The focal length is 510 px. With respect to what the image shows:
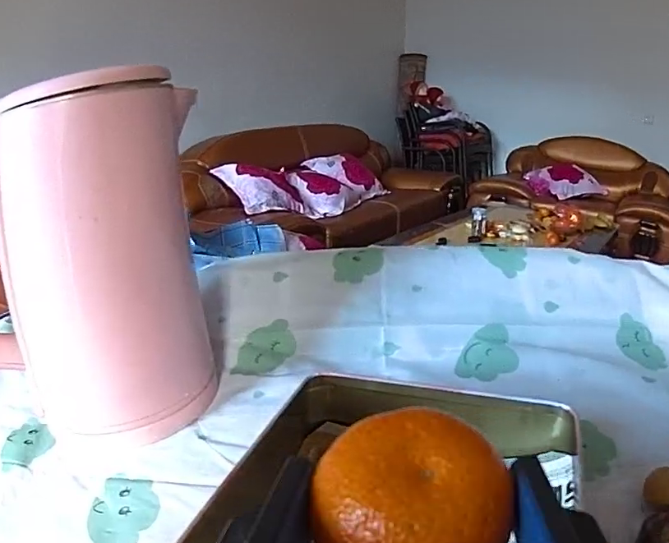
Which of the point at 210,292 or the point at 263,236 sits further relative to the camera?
the point at 263,236

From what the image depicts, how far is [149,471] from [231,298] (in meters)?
0.187

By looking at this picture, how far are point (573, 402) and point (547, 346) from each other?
0.074m

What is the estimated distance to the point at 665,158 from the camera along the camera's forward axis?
3450 mm

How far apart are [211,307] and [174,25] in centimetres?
272.6

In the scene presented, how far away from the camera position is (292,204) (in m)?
2.509

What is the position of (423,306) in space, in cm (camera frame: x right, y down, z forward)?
(7.4, 2.8, 41.3)

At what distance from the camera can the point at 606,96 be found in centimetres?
360.1

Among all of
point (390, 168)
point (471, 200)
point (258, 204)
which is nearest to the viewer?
point (258, 204)

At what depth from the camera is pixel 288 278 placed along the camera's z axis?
436 mm

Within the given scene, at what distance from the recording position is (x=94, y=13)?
2146mm

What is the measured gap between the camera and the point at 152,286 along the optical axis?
29.5 cm

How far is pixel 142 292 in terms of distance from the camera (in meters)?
0.290

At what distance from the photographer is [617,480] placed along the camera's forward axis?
232 millimetres

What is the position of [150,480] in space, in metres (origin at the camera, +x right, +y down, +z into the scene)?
(-0.111, 0.116, 0.261)

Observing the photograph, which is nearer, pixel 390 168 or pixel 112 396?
pixel 112 396

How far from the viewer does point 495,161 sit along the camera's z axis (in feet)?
14.102

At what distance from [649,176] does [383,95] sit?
7.778ft

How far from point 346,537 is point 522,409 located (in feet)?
0.592

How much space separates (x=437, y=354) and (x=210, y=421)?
0.594 feet

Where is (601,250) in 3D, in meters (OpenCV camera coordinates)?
(1.125, -0.118, 1.933)

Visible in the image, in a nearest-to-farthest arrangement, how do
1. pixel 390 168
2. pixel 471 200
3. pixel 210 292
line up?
pixel 210 292, pixel 471 200, pixel 390 168

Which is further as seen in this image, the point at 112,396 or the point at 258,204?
the point at 258,204
